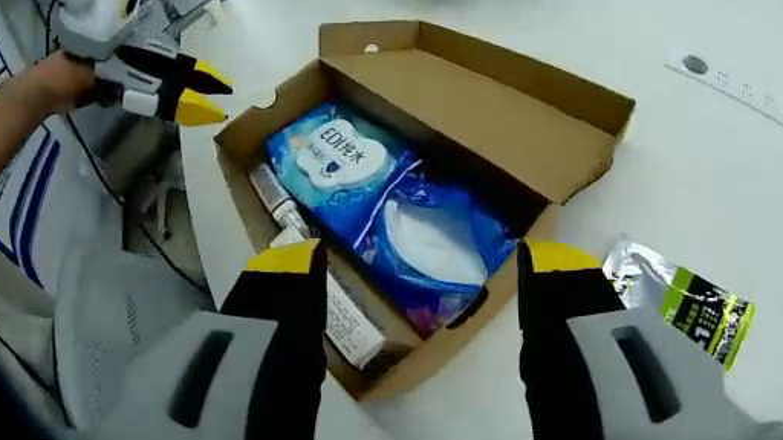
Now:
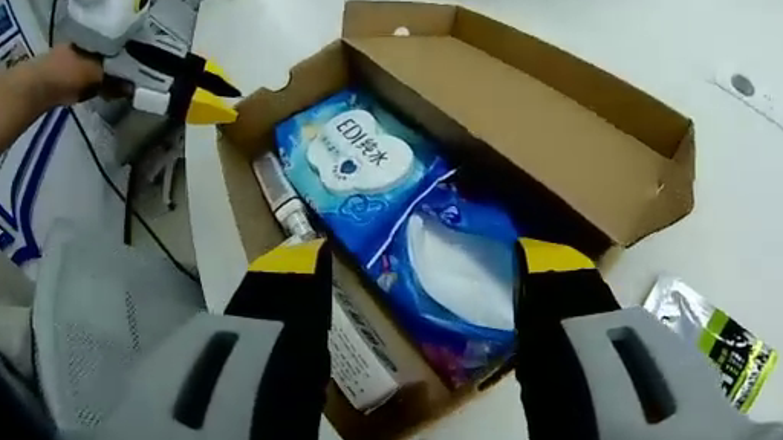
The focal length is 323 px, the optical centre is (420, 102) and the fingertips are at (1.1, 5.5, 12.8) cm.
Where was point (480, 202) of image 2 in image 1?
[444, 185]
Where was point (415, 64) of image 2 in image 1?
[384, 76]
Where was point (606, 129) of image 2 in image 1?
[557, 116]
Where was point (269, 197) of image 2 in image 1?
[266, 202]
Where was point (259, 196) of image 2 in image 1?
[257, 202]
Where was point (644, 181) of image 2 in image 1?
[588, 155]
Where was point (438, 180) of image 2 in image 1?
[407, 169]
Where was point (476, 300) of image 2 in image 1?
[445, 265]
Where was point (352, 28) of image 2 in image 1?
[327, 48]
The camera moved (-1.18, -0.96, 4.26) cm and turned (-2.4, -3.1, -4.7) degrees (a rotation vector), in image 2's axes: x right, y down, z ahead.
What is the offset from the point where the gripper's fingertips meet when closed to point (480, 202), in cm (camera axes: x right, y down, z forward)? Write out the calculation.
Match in image 1: (444, 185)
Lens distortion: too large to triangulate
Estimated depth ≈ 19.2 cm
Right of the camera ≈ 3.7 cm
Down from the camera ≈ 6.2 cm
Offset = (right, down, depth) - fingertips = (3.7, 6.2, 19.2) - (1.1, 5.5, 12.8) = (2.6, 0.7, 6.4) cm
Would the fingertips close on that exact spot? no
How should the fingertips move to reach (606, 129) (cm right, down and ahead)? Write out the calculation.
Match in image 1: (557, 116)
Lens distortion: too large to triangulate
Estimated depth ≈ 23.8 cm
Right of the camera ≈ 15.5 cm
Down from the camera ≈ 2.2 cm
Offset = (right, down, depth) - fingertips = (15.5, 2.2, 23.8) - (1.1, 5.5, 12.8) = (14.4, -3.3, 11.0) cm
Would the fingertips close on that exact spot? no
